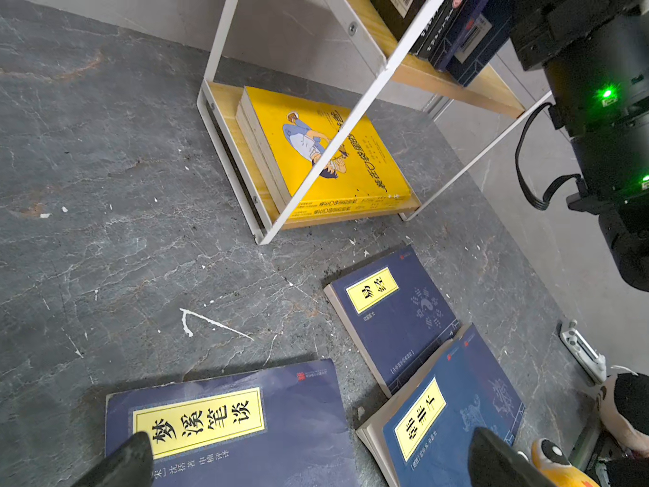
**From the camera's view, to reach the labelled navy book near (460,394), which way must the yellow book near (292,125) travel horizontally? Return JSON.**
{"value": "right"}

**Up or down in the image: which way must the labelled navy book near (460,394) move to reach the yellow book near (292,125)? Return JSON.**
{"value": "up"}

